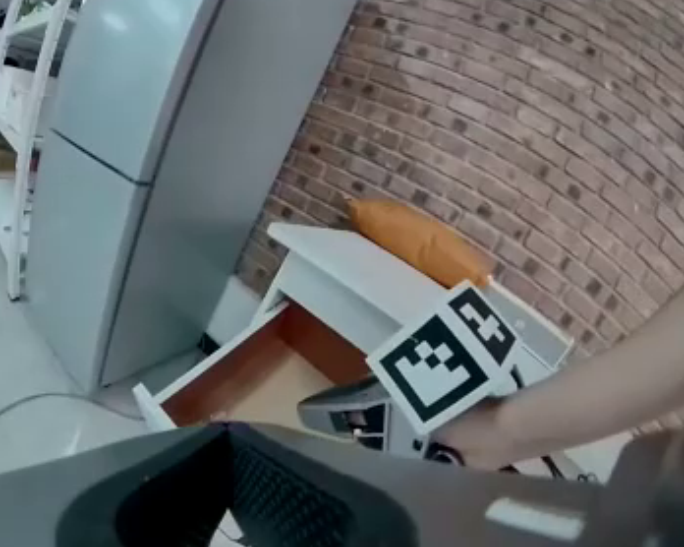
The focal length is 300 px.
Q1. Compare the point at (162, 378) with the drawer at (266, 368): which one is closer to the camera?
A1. The drawer at (266, 368)

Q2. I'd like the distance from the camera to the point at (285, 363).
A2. Around 20.1 inches

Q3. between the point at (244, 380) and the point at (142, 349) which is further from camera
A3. The point at (142, 349)

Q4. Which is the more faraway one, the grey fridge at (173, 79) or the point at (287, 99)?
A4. The point at (287, 99)

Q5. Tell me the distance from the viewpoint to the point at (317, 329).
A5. Around 19.8 inches

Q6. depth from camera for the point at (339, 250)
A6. Around 19.2 inches

